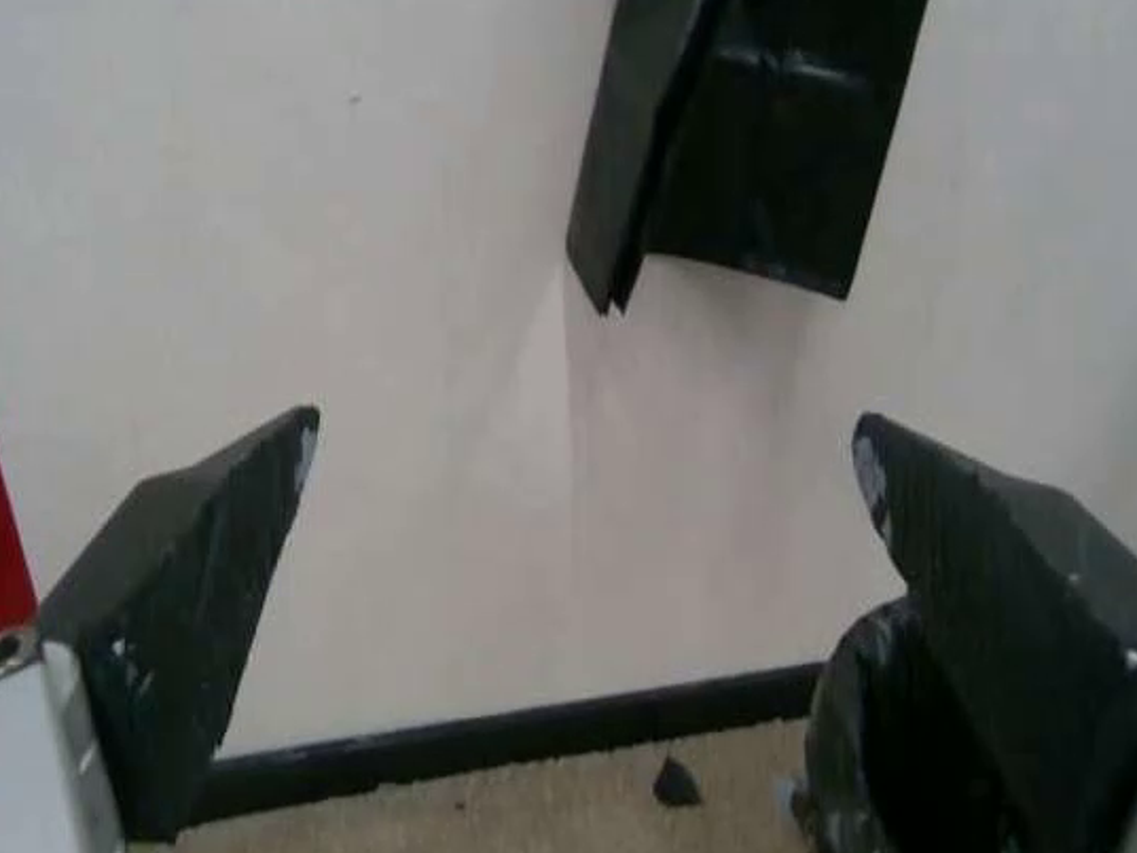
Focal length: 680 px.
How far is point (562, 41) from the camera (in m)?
0.479
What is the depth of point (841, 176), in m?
0.484
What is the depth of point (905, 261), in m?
0.590
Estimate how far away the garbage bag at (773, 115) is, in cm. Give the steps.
Actual size ~ 20.3 cm
Endpoints: (602, 78), (888, 141)
Size in pixels = sqrt((888 - 602)**2 + (141 - 78)**2) = 293 px
Depth = focal length * actual size / size in pixels = 680 * 20.3 / 293 = 47.1 cm
